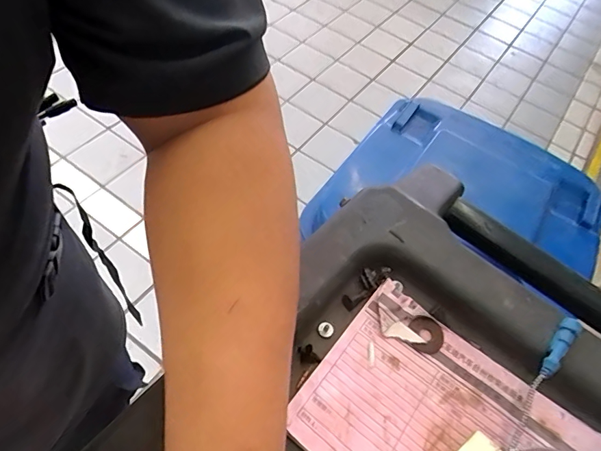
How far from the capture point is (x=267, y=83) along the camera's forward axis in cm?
28.5

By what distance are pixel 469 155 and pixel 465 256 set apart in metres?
0.496

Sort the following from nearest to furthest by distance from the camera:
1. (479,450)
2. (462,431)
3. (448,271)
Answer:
(479,450) < (462,431) < (448,271)

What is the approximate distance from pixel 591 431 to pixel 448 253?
16.4cm

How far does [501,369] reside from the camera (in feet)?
1.135

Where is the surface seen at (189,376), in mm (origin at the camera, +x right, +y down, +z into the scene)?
(-55, 76, 221)

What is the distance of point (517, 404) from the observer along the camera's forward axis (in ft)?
1.083

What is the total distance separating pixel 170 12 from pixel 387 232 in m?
0.241

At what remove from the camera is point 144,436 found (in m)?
0.260

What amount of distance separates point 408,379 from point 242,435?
0.165 m

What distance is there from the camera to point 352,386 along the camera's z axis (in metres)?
0.324

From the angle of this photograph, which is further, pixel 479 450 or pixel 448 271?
pixel 448 271

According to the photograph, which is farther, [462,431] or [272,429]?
[462,431]

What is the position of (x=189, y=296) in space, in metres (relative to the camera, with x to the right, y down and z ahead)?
(-0.059, 0.038, 0.234)

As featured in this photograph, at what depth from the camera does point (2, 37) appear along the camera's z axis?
6.98 inches

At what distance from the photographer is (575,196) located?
79.5 centimetres

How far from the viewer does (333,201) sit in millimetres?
716

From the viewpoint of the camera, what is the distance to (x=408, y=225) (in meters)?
0.384

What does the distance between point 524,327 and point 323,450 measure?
0.180 m

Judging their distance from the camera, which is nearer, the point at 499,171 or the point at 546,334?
the point at 546,334

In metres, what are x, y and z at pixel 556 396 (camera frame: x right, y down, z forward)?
(0.195, 0.131, 0.336)

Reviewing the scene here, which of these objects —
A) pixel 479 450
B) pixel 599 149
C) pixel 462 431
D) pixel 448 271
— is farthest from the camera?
pixel 599 149

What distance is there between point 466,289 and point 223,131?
23.3cm
